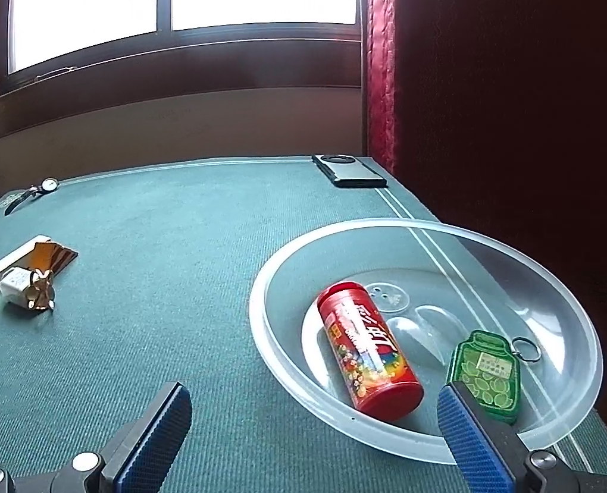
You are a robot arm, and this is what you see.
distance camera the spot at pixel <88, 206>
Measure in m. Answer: About 0.46 m from the camera.
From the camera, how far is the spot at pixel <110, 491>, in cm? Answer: Around 6 cm.
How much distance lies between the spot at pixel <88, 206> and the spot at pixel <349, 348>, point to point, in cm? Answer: Estimated: 44 cm.
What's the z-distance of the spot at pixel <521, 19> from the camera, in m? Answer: I'd estimate 0.47 m.
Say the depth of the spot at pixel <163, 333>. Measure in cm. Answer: Depth: 23 cm.
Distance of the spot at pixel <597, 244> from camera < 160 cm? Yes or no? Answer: Yes.
